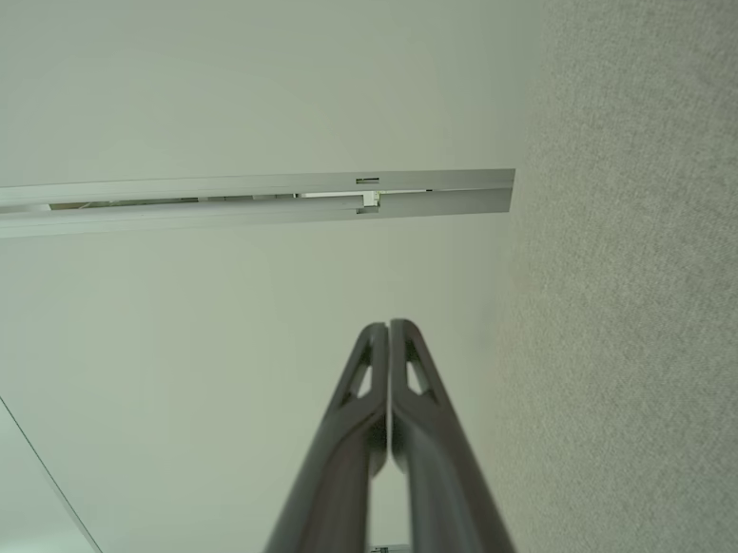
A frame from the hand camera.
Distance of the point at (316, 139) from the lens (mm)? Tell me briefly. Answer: Around 691 mm.
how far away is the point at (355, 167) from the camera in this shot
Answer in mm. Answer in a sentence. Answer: It's 714 mm away.
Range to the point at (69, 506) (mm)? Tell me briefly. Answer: Roughly 1092 mm from the viewpoint.
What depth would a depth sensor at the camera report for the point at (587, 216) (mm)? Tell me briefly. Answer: Looks like 256 mm.
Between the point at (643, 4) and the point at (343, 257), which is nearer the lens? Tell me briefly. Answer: The point at (643, 4), I think.
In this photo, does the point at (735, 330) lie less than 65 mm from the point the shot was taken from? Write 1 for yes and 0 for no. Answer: 0
